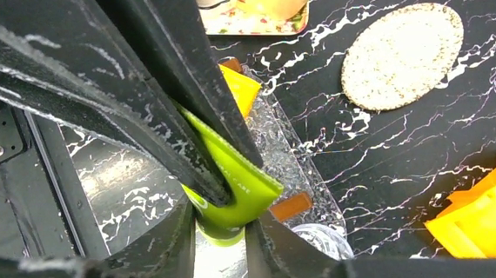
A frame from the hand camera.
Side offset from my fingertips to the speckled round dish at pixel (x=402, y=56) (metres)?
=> right: 0.236 metres
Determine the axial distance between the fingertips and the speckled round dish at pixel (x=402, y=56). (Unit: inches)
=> 12.3 inches
